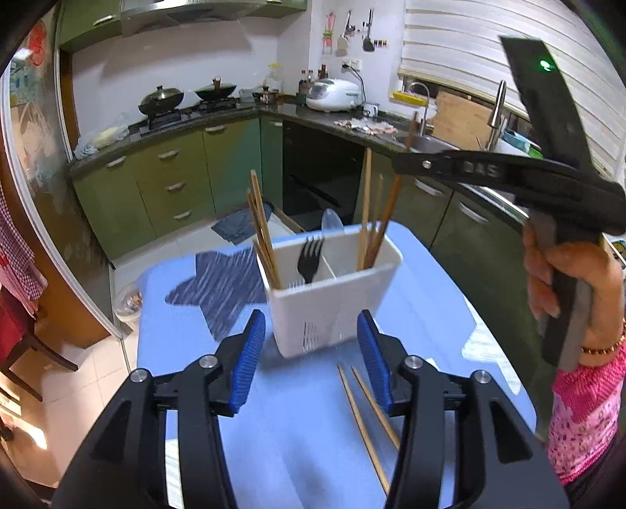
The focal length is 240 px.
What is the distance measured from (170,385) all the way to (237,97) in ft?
7.070

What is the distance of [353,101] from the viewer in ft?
4.008

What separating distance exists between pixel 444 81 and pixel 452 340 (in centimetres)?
135.7

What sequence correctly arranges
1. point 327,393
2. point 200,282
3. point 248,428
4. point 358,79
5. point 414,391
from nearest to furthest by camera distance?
1. point 414,391
2. point 248,428
3. point 327,393
4. point 200,282
5. point 358,79

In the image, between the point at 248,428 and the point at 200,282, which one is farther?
the point at 200,282

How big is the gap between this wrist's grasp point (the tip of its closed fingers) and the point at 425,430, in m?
0.091

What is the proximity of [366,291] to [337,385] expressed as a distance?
0.141 m

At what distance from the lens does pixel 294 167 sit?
1323mm

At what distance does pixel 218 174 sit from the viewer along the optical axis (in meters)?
1.462

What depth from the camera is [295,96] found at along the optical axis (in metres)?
1.640

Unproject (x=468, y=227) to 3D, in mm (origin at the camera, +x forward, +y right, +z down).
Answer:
(670, 522, -98)

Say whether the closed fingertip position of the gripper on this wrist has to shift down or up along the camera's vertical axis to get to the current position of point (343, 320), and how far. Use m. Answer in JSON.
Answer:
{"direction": "down", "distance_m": 0.041}

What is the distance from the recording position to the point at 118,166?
96.2 centimetres

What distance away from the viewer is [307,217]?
1457 mm

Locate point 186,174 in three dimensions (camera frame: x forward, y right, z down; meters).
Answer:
(1.310, -0.780, -0.521)

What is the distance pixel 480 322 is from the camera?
355mm

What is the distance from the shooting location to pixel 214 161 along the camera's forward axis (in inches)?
54.48

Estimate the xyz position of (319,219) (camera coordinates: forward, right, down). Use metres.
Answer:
(1.368, 0.054, -0.214)

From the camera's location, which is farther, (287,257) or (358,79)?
(358,79)

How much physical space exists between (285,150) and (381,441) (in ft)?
4.620

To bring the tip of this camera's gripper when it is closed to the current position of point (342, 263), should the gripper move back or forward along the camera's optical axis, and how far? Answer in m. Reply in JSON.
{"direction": "forward", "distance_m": 0.158}

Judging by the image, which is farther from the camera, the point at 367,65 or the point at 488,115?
the point at 367,65

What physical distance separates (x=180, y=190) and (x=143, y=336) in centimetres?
130.7

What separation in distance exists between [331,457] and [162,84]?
210.7 cm

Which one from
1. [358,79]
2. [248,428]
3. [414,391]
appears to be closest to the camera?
[414,391]

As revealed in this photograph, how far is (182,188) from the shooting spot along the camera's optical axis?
134.7cm

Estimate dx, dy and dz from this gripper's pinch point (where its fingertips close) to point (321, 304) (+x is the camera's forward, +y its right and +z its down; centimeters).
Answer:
(10.4, 1.1, 1.1)
